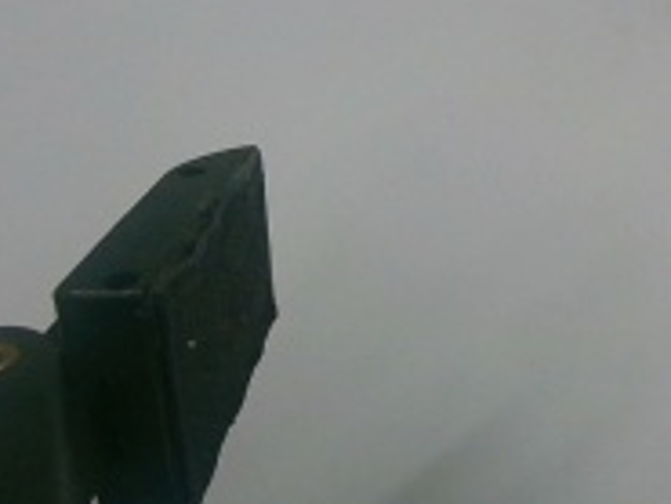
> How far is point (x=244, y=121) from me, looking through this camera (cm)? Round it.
Relative to the camera, point (x=244, y=121) sits at a depth of 21 cm.
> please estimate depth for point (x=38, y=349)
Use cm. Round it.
The range from the camera to point (x=38, y=349) is 8 cm.
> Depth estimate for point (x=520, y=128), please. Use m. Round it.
The depth of point (x=520, y=128) is 0.21 m.
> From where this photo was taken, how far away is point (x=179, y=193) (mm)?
The range from the camera to point (x=179, y=193) is 95 mm.
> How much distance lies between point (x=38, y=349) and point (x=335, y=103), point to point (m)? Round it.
The straight-line distance between point (x=38, y=349) and point (x=335, y=103) is 0.15 m.
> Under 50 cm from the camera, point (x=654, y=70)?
yes
